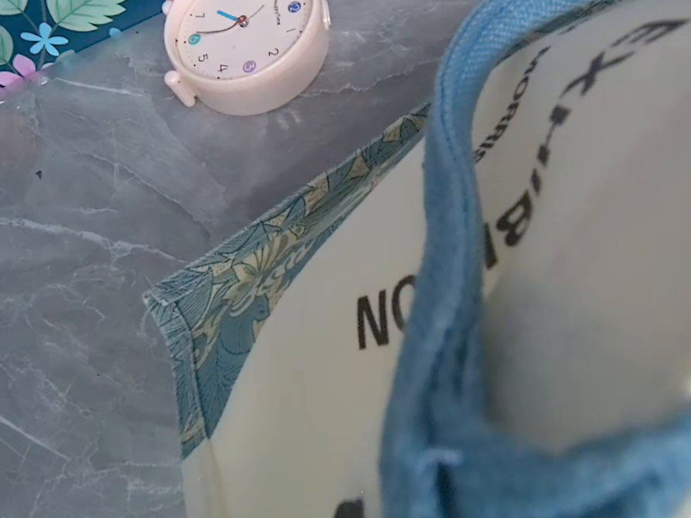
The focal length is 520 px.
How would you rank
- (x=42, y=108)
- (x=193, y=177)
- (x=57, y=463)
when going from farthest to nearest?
(x=42, y=108)
(x=193, y=177)
(x=57, y=463)

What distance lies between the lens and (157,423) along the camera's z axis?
1.143 feet

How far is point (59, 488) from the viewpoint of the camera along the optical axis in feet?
1.152

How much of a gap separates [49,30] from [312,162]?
283 millimetres

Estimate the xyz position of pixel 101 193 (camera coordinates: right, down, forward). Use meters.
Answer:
(-0.192, -0.050, 0.424)

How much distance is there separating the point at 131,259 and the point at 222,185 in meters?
0.082

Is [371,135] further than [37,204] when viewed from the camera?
No

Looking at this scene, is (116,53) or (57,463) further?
(116,53)

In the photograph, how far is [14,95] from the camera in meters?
0.494

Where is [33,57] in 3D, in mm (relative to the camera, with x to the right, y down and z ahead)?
(-285, -175, 490)

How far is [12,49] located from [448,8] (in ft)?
1.271

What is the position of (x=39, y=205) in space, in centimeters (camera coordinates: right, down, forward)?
(-24.6, -4.2, 43.6)

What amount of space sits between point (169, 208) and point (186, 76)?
9.5 cm

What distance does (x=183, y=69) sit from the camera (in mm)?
397

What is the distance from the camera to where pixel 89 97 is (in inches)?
18.33

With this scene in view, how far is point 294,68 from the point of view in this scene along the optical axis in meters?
0.387

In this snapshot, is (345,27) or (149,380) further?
(345,27)

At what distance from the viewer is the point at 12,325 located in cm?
40.2

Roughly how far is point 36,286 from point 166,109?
16.2 centimetres

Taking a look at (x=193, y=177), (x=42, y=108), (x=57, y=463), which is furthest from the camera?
(x=42, y=108)

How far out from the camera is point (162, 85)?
1.471ft

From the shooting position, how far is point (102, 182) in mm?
428

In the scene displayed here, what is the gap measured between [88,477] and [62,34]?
359mm
